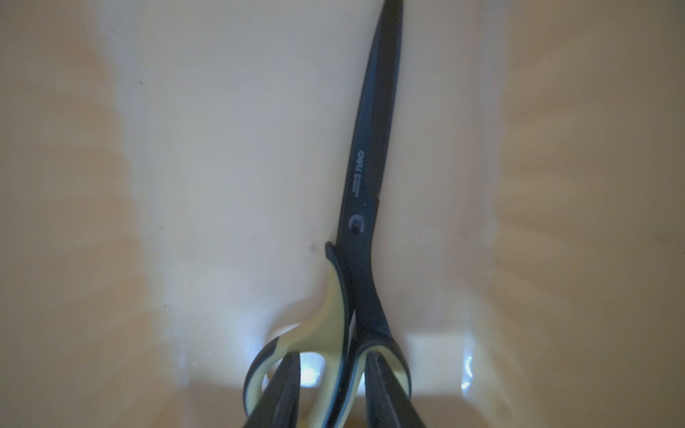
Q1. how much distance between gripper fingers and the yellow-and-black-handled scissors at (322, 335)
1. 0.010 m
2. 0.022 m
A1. 1. 0.010 m

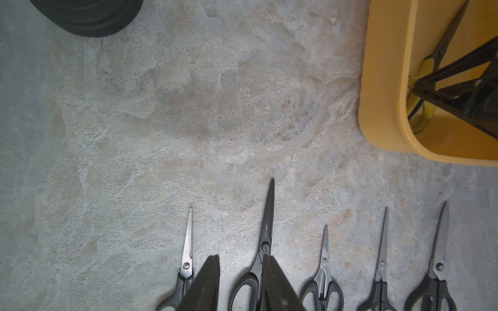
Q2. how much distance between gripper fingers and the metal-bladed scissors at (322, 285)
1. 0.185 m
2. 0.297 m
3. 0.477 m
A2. 1. 0.185 m

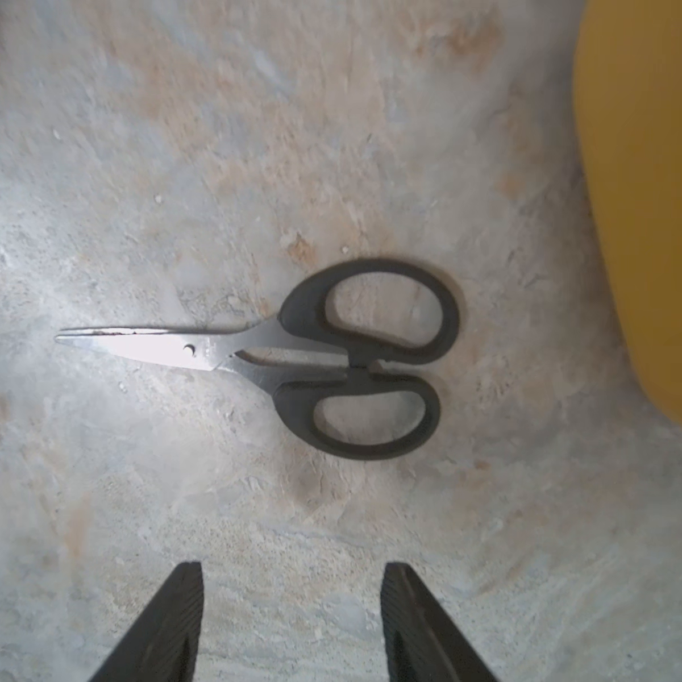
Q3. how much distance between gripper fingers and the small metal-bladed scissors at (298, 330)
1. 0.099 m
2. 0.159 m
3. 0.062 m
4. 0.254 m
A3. 3. 0.062 m

